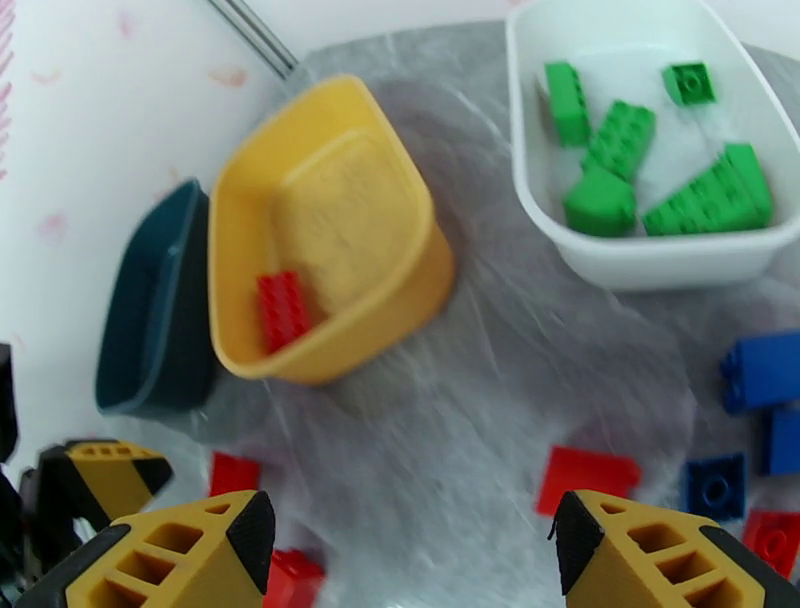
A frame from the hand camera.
Query: Going by the picture, should the dark teal dish at (140, 353) be shifted right or left to make it more off-centre?
a. left b. right
Result: a
Query: Which way does the dark teal dish at (140, 353) travel if it's shoved inward, toward the photo's middle, right or left?
a. right b. left
Result: a
